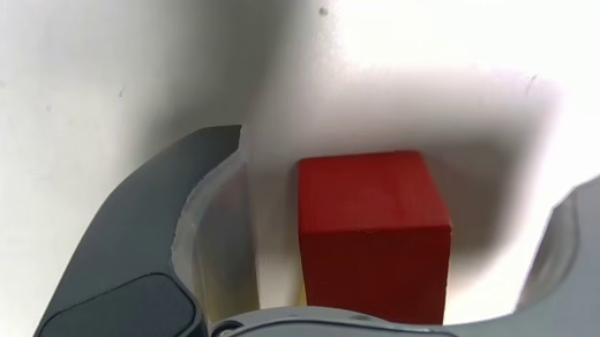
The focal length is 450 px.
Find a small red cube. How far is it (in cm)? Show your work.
Position in the image: (373, 233)
Edge pixels: (299, 237), (450, 237)
Span in pixels = 450 − 299 = 151 px
Physical span ≈ 3.9 cm
Depth = focal length × physical span ÷ span in pixels = 450 × 3.9 ÷ 151 = 11.6 cm
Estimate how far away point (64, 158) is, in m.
0.16
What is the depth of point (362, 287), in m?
0.13
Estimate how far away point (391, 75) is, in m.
0.14
